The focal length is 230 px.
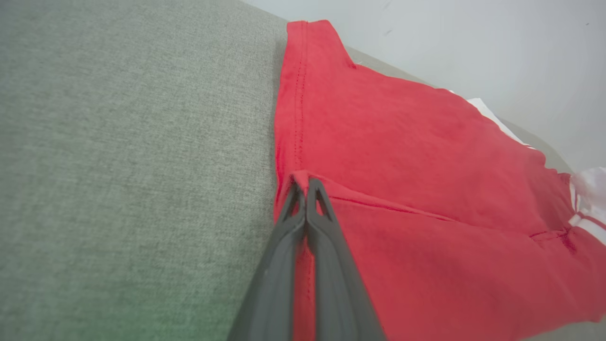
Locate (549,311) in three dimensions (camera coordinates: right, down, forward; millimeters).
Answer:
(172, 91, 145)

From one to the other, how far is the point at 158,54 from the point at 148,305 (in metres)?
0.146

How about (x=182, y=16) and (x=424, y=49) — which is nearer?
(x=182, y=16)

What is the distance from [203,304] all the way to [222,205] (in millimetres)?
43

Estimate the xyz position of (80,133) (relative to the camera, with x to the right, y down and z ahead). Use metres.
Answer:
(-0.103, -0.022, 0.101)

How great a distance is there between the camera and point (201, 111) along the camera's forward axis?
0.132 meters

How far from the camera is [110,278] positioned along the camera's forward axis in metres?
0.082

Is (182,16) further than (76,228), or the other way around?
(182,16)

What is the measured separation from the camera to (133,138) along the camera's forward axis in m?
0.109

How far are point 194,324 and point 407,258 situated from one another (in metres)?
0.110

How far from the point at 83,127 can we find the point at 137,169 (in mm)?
34

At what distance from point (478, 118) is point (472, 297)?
0.749ft

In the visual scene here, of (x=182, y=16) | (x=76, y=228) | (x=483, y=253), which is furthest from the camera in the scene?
(x=182, y=16)

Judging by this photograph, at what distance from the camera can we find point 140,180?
10.1 cm

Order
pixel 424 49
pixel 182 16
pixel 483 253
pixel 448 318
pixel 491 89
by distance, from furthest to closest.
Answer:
pixel 491 89 → pixel 424 49 → pixel 182 16 → pixel 483 253 → pixel 448 318

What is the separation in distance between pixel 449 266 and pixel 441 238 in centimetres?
1.6

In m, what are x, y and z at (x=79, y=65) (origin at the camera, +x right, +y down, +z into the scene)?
(-0.122, -0.063, 0.118)

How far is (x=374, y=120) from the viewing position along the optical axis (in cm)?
19.1

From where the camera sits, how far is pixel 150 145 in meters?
0.111

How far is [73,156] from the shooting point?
0.096 metres

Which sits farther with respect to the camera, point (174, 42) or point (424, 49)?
point (424, 49)

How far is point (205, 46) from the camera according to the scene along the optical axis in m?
0.164

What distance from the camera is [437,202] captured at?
0.166 m
